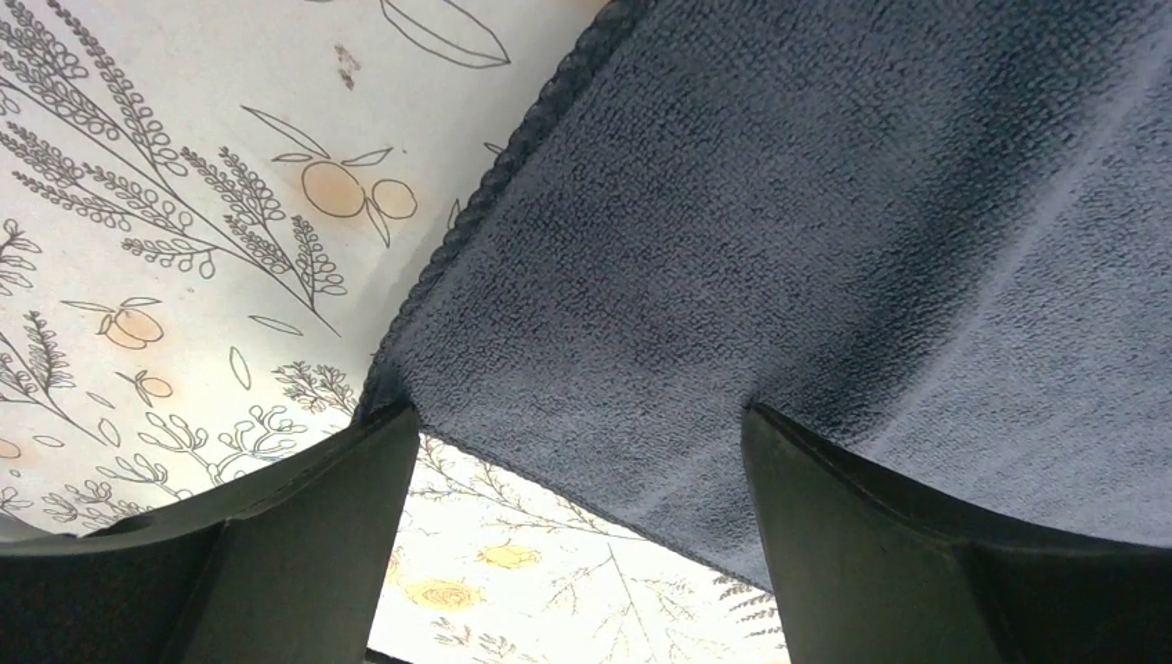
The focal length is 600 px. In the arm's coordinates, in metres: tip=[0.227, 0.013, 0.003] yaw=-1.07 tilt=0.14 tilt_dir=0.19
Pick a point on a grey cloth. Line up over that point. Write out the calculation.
Grey cloth: at (828, 222)
Going straight down, the gripper lands at: (578, 415)
Gap right in the image ≈ 0.049 m
Gap up in the image ≈ 0.054 m
Image right, in the arm's axes = (cos(yaw), sin(yaw)) = (cos(-1.07), sin(-1.07)) = (0.480, -0.877)
Image up, in the arm's axes = (-sin(yaw), cos(yaw)) = (0.877, 0.480)
Move = gap right * image right + gap up * image up = 0.049 * (0.480, -0.877) + 0.054 * (0.877, 0.480) = (0.071, -0.017) m
Target = tip + move = (0.227, 0.013) + (0.071, -0.017) = (0.298, -0.004) m
Distance to move = sqrt(0.071^2 + (-0.017)^2) = 0.073 m
Already lined up (within 0.02 m)? 0.073 >= 0.02, so no
